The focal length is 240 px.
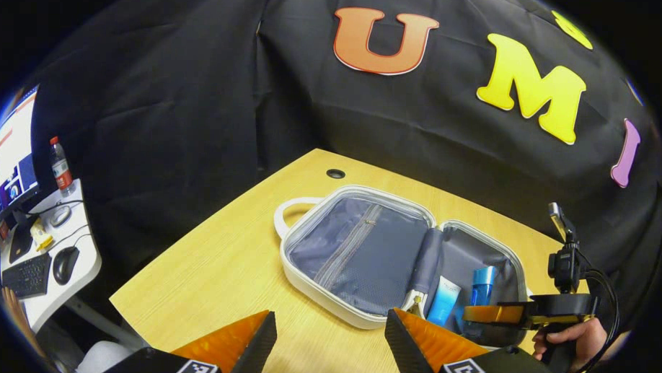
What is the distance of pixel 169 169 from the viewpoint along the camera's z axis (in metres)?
0.600

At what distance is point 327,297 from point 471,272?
1.005 feet

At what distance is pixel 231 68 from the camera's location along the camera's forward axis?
581mm

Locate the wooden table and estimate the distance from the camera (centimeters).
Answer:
(222, 281), 29.0 centimeters

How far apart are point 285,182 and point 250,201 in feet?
0.374

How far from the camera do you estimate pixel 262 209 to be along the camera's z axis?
0.447m

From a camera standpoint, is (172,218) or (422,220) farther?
(172,218)

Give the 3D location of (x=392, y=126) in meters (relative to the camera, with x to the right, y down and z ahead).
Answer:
(0.174, -0.199, 0.621)

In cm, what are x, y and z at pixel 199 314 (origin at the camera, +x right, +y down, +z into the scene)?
(-18.9, 19.5, 23.3)

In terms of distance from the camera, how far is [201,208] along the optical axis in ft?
2.406

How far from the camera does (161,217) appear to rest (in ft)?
2.115

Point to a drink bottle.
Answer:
(60, 166)

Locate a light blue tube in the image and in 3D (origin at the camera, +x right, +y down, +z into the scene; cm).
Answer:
(446, 301), at (18.2, 19.7, 28.2)

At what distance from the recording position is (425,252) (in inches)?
12.66

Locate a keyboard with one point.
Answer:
(29, 275)

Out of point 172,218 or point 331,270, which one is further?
point 172,218

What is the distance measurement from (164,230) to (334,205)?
0.690m

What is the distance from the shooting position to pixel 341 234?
35.6cm

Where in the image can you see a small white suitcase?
[337,309]

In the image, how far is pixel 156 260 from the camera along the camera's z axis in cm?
29.1

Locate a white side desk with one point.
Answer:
[80,266]

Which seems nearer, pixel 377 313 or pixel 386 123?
pixel 377 313

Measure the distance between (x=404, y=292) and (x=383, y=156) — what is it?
493mm
